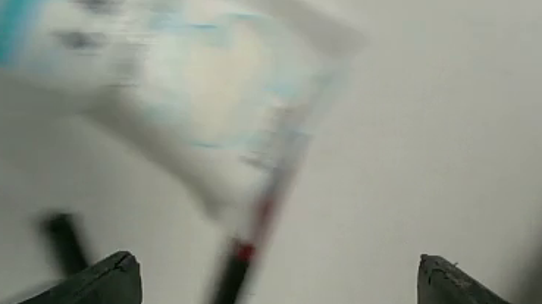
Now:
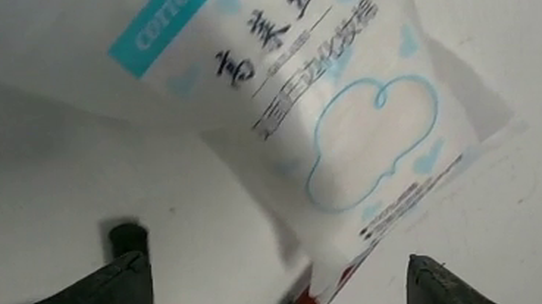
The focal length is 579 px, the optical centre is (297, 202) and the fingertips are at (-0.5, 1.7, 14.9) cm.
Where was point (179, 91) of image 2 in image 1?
[45, 72]
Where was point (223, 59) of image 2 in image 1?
[78, 35]
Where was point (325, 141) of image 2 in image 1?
[185, 83]
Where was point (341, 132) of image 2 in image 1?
[197, 74]
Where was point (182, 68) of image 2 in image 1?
[40, 51]
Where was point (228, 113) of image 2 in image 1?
[95, 76]
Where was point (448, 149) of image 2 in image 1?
[305, 73]
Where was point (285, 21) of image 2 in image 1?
out of view
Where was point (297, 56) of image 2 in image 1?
[138, 20]
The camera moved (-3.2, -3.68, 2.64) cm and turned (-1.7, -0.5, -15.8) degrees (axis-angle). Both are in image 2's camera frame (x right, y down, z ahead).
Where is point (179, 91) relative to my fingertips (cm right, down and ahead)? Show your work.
Same point in image 1: (45, 72)
Lens distortion: small
Corrected for the turn = (45, 72) rotated by (1.7, 0.5, 15.8) degrees = (96, -9)
Parallax in y = -9 − 91 = -100 px
Pixels from centre = -9 − 202 = -211 px
Depth = (focal length × move down − pixels from centre × move ahead) ÷ parallax = (579 × (-3.68) − (-211) × 2.64) ÷ (-100) = (-2130.72 − (-557.04)) ÷ (-100) = -1573.68 ÷ (-100) = 15.7 cm
Right of the camera = (x − centre x) × depth ÷ focal length = (179 − 297) × 15.7 ÷ 579 = -3.2 cm
Down from the camera = (y − centre y) × depth ÷ focal length = (91 − 202) × 15.7 ÷ 579 = -3.0 cm
Offset = (right, down, depth) − fingertips = (-3.2, -3.0, 15.7) − (-0.5, 1.7, 14.9) = (-2.7, -4.7, 0.8) cm
Would closing now pinch that exact spot? no
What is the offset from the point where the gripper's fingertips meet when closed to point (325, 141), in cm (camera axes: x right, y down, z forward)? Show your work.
Same point in image 1: (185, 83)
Lens distortion: small
Corrected for the turn = (185, 83) rotated by (1.7, 0.5, 15.8) degrees = (229, 40)
Parallax in y = 40 − 141 = -101 px
Pixels from centre = 40 − 202 = -162 px
Depth = (focal length × move down − pixels from centre × move ahead) ÷ parallax = (579 × (-3.68) − (-162) × 2.64) ÷ (-101) = (-2130.72 − (-427.68)) ÷ (-101) = -1703.04 ÷ (-101) = 16.9 cm
Right of the camera = (x − centre x) × depth ÷ focal length = (325 − 297) × 16.9 ÷ 579 = 0.8 cm
Down from the camera = (y − centre y) × depth ÷ focal length = (141 − 202) × 16.9 ÷ 579 = -1.8 cm
Offset = (right, down, depth) − fingertips = (0.8, -1.8, 16.9) − (-0.5, 1.7, 14.9) = (1.3, -3.5, 2.0) cm
Would closing now pinch that exact spot? no
